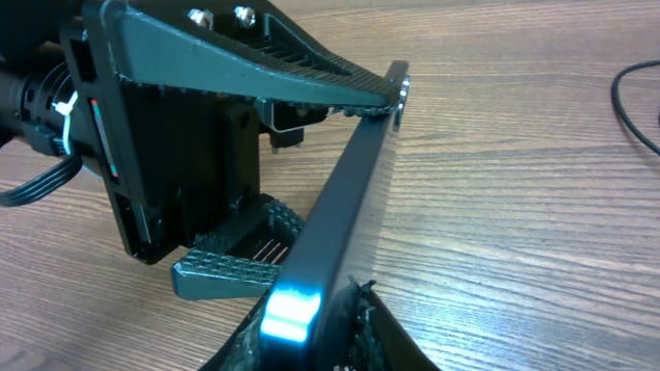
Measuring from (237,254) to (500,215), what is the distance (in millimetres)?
234

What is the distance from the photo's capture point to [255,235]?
16.5 cm

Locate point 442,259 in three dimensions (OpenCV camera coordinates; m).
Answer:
(0.093, 0.061, 0.279)

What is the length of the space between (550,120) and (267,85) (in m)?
0.347

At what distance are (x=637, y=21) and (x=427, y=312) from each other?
433 millimetres

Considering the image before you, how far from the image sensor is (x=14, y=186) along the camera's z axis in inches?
16.46

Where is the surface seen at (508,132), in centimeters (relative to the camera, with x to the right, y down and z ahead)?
(18.0, -5.4, 33.9)

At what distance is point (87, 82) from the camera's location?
0.105 meters

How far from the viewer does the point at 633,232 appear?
26.6 centimetres

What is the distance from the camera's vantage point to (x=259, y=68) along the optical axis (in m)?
0.090

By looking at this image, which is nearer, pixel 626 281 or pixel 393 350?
pixel 393 350

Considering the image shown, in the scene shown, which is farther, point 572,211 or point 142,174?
point 572,211

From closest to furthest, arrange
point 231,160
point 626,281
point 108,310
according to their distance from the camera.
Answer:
point 231,160
point 626,281
point 108,310

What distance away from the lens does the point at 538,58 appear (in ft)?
1.283

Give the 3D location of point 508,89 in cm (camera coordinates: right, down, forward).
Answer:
(19.8, -10.6, 37.2)

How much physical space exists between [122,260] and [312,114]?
0.258m

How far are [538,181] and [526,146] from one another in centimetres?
4.2

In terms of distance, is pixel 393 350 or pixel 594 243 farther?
pixel 594 243

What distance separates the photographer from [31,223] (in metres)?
0.378

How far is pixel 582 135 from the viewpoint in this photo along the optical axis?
0.323 metres

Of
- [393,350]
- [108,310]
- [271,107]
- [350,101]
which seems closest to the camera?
[393,350]

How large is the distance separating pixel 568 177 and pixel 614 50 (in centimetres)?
19.6

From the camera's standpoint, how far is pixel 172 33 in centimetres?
8.8
